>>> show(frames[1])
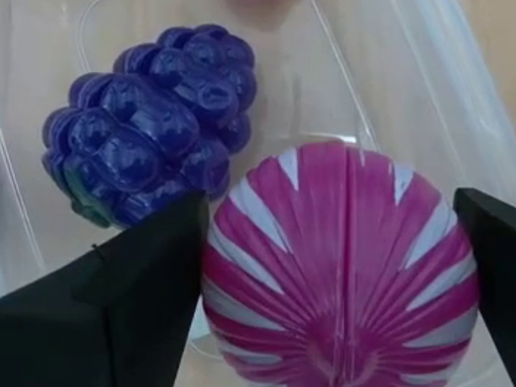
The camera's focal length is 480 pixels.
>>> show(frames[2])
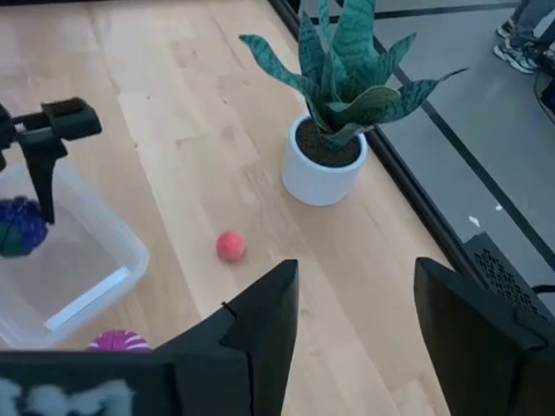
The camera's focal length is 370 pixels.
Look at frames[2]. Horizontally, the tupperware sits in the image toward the left.
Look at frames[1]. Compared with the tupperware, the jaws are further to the right in the image.
